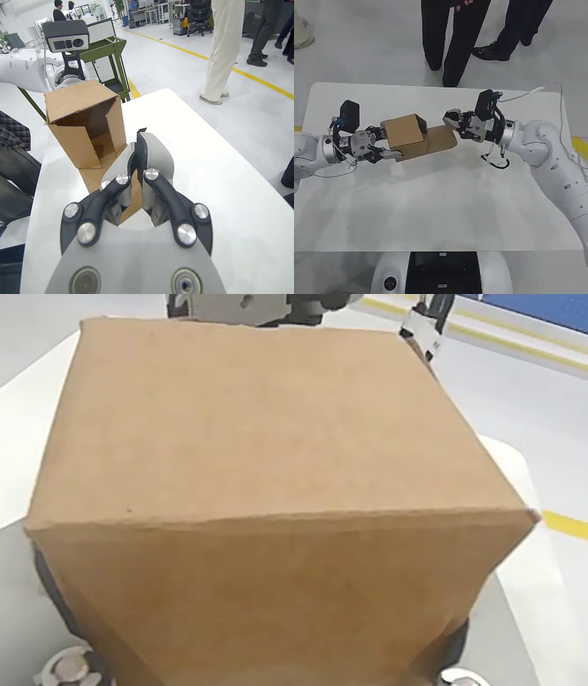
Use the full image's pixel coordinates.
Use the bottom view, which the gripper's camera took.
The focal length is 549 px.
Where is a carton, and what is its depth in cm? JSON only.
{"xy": [263, 496], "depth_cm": 8.4}
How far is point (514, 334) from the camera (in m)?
3.00
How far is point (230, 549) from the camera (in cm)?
8.3
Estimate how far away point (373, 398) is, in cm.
10.6
